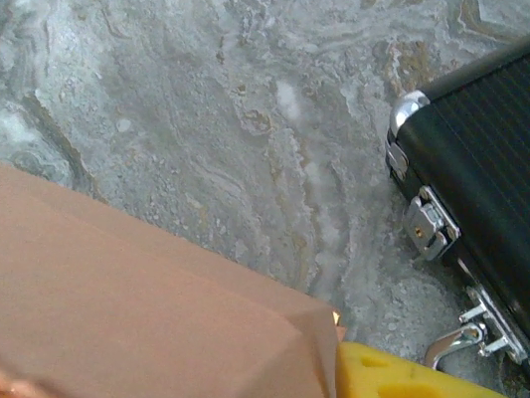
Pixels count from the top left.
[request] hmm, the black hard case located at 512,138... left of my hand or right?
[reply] That's right.
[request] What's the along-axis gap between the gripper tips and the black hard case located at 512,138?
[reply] Around 0.08 metres to go.
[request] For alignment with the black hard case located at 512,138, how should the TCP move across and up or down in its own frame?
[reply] Move the gripper 0.08 metres right and 0.03 metres up.
